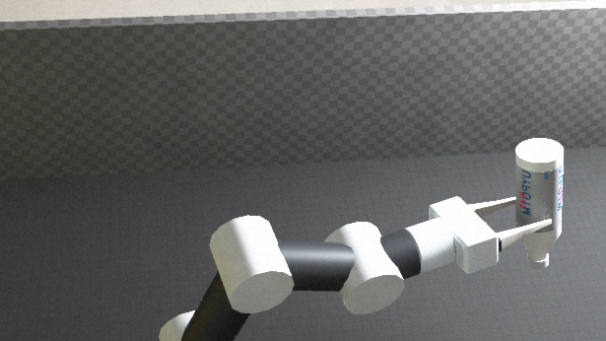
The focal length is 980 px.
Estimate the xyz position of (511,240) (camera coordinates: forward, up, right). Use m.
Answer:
(1.314, -0.094, 0.279)

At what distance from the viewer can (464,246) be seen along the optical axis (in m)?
1.28

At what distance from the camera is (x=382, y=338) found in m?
1.58

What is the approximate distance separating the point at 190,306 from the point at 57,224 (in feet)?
0.96

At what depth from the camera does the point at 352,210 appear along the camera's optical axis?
5.770 feet

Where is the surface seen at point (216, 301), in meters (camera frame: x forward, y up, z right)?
(1.241, -0.165, -0.110)

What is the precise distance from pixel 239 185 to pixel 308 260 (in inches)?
22.47

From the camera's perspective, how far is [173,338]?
1320 millimetres

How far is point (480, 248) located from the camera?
1.28 meters

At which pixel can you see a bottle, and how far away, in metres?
[539, 195], 1.316 metres

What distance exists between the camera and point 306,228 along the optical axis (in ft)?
5.66

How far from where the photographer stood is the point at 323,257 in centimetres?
124.3

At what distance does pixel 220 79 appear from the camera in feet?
5.41
